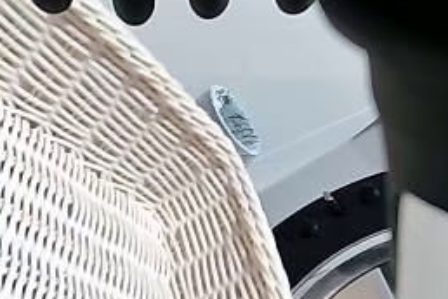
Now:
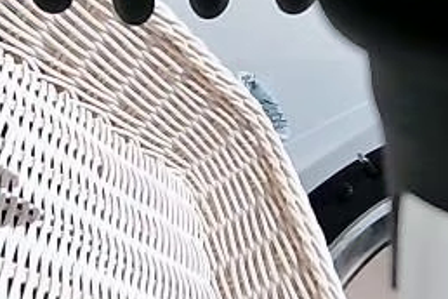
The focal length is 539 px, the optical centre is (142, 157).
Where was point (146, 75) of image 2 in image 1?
[121, 113]
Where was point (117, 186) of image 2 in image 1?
[85, 226]
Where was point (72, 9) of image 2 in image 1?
[50, 49]
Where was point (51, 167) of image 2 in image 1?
[19, 207]
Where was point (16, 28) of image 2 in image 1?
out of view
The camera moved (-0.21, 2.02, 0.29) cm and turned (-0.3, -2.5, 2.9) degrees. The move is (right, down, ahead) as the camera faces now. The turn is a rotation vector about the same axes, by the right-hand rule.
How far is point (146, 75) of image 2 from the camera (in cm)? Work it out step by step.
In image 1: (121, 113)
Lens distortion: small
With the camera's turn undone = (121, 113) rotated by (0.3, 2.5, -2.9) degrees = (142, 111)
Disparity in y = 111 − 75 = 36 px
Pixels from centre = 111 − 157 = -46 px
Depth = (focal length × move down − pixels from centre × move ahead) / disparity = (539 × 2.02 − (-46) × 0.29) / 36 = (1088.78 − (-13.34)) / 36 = 1102.12 / 36 = 30.6 cm
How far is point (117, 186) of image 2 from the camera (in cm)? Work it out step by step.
In image 1: (85, 226)
Lens distortion: small
With the camera's turn undone = (85, 226) rotated by (0.3, 2.5, -2.9) degrees = (112, 225)
Disparity in y = 225 − 186 = 39 px
Pixels from centre = 225 − 157 = 68 px
Depth = (focal length × move down − pixels from centre × move ahead) / disparity = (539 × 2.02 − 68 × 0.29) / 39 = (1088.78 − 19.72) / 39 = 1069.06 / 39 = 27.4 cm
